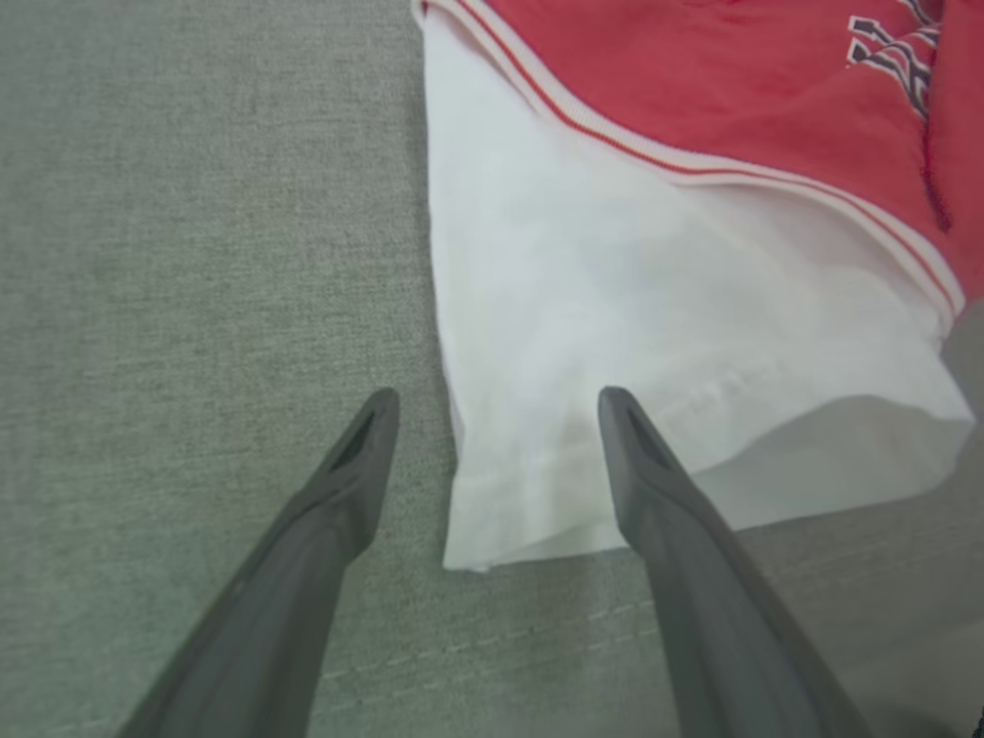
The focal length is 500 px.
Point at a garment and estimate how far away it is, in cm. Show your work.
Location: (713, 298)
Edges: (437, 291), (904, 272)
Apparent size = sqrt((904 - 437)**2 + (291 - 272)**2) = 467 px
True size ~ 11.7 cm
Distance from the camera = focal length * true size / apparent size = 500 * 11.7 / 467 = 12.5 cm
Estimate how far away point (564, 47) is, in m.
0.140
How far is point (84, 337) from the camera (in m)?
0.102
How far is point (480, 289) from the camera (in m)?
0.119
